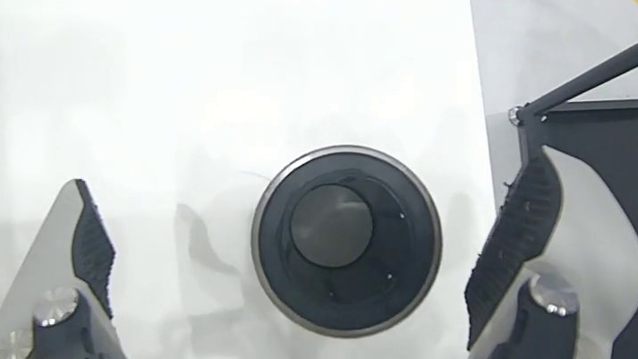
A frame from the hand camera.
**Question:** For a 0.067 m opening, is the black round disc narrow enough? Answer yes or no.
**Answer:** yes

